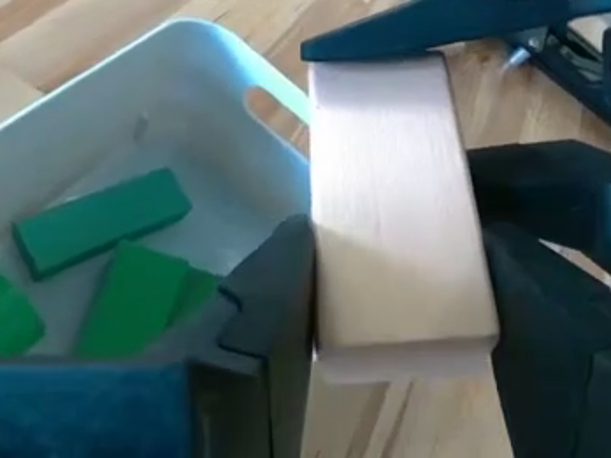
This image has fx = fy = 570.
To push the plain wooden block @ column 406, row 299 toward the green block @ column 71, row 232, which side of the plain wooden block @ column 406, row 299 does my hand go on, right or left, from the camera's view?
right

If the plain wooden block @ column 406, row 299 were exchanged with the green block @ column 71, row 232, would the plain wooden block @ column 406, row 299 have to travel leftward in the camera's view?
yes

